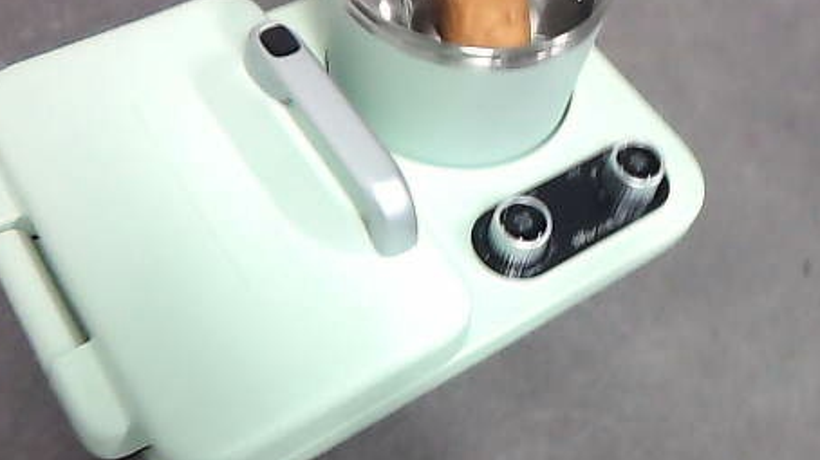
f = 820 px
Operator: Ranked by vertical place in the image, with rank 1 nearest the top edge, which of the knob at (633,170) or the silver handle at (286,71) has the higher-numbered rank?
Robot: the knob
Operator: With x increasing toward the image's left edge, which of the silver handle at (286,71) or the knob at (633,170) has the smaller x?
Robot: the knob
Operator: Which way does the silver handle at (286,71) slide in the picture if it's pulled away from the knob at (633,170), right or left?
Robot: left
